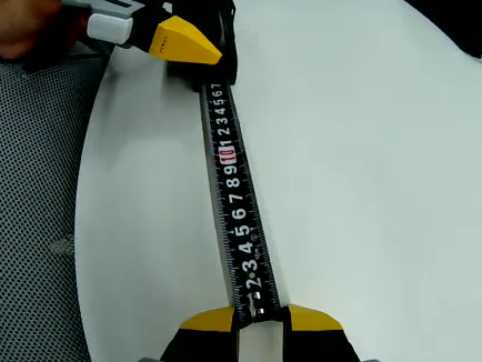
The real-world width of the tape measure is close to 23 mm.
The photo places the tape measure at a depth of 122 mm.
